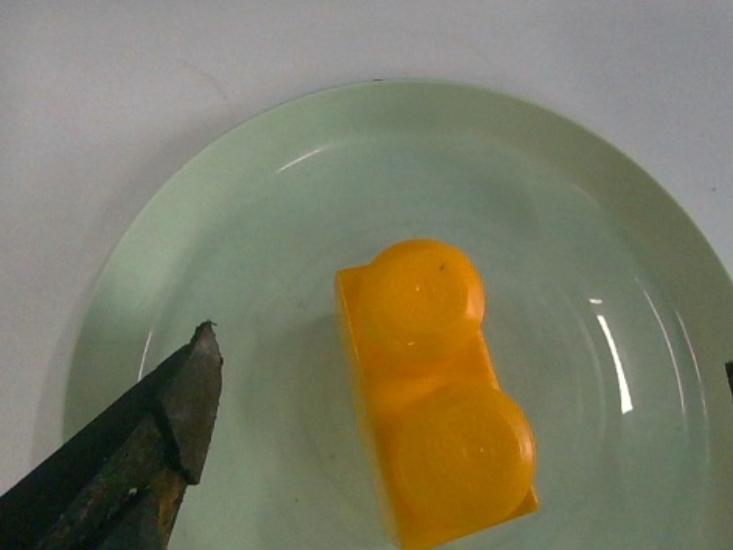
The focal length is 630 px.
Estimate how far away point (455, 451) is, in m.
0.118
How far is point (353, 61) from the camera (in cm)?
22.3
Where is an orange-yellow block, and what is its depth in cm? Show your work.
Pixel: (435, 392)
Edges: (399, 244), (474, 532)
Size in the image = sqrt((474 - 399)**2 + (532 - 244)**2) = 298 px
Physical size ~ 5.6 cm
Depth = focal length * physical size / size in the image = 630 * 5.6 / 298 = 11.8 cm
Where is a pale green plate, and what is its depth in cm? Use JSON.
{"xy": [218, 227], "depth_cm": 18.3}
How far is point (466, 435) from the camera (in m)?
0.118
